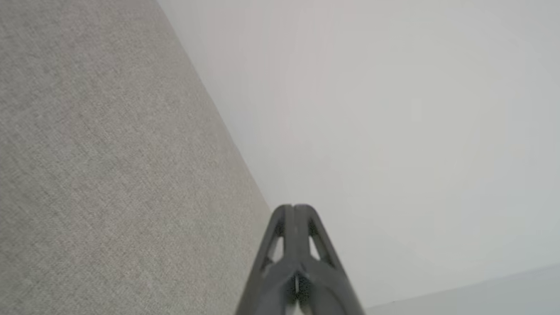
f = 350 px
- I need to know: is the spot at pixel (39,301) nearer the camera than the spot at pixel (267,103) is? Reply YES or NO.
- YES.
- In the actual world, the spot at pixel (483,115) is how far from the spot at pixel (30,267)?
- Approximately 64.0cm.
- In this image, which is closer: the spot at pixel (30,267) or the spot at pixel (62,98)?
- The spot at pixel (30,267).
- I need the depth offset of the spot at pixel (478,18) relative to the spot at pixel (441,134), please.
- Approximately -10.8cm.
